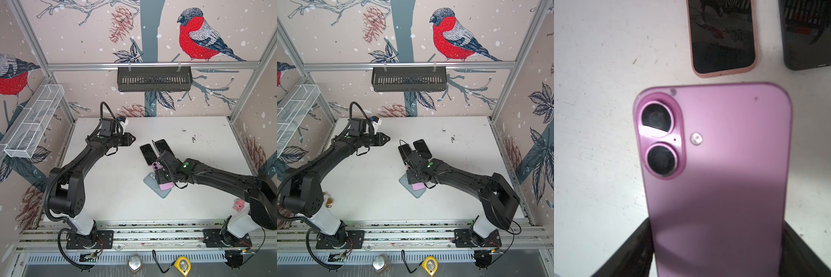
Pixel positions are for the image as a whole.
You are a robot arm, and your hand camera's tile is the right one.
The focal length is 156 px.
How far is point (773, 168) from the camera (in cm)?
6.8
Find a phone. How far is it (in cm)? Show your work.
Location: (720, 167)
Edge pixels: (643, 179), (787, 179)
Apparent size = 787 - 643 = 144 px
Real size ≈ 6.7 cm
Depth = focal length · real size / apparent size = 156 · 6.7 / 144 = 7.3 cm
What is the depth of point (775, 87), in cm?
6.2
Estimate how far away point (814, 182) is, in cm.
16.9
